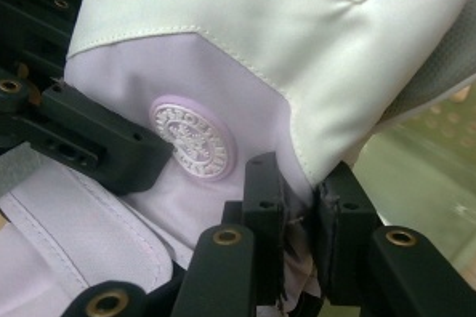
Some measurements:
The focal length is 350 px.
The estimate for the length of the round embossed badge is 29 mm.
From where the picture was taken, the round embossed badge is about 102 mm away.
